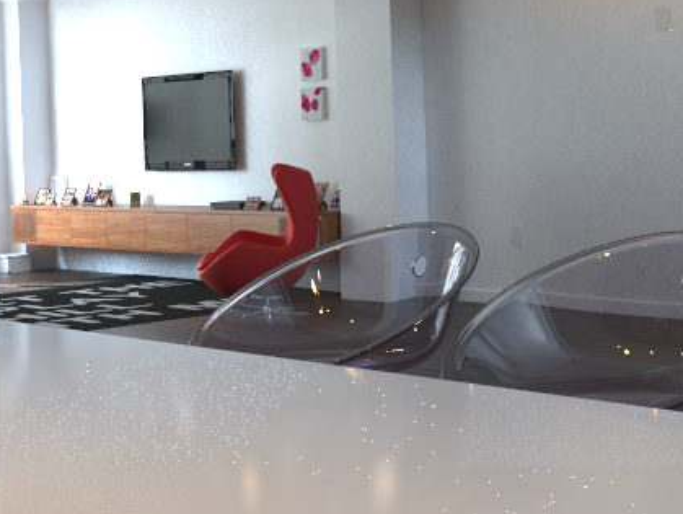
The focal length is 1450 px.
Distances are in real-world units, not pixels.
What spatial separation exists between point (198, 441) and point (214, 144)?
1060 cm

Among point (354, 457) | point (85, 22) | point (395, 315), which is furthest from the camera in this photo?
point (85, 22)

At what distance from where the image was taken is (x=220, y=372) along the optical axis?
2.06m

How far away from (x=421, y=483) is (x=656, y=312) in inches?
37.8

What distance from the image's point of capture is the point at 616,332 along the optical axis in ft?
7.34

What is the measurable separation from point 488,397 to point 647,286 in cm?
57

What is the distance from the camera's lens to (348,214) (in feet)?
34.5

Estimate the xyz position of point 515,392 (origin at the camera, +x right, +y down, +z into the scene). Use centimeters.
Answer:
(21, 17, 179)

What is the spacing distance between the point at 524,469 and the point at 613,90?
7785 millimetres

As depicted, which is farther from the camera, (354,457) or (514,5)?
(514,5)

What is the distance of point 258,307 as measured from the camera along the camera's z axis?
2707 millimetres

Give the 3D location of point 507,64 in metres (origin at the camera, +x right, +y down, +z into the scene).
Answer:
(1.11, -1.29, 9.60)

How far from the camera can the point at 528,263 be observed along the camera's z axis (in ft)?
31.5

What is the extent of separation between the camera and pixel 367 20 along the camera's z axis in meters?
10.2

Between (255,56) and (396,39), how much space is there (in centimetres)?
197

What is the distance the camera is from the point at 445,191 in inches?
400

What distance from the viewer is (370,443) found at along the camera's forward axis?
1.55 m

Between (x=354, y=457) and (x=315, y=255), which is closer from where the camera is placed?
(x=354, y=457)

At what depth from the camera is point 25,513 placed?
1.34 meters

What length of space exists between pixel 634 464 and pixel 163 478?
1.48ft

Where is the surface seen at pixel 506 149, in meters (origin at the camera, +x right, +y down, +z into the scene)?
(1.10, -0.72, 9.68)

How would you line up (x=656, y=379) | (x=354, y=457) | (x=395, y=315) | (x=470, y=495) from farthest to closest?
(x=395, y=315)
(x=656, y=379)
(x=354, y=457)
(x=470, y=495)

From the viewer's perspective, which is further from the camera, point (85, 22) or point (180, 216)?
point (85, 22)
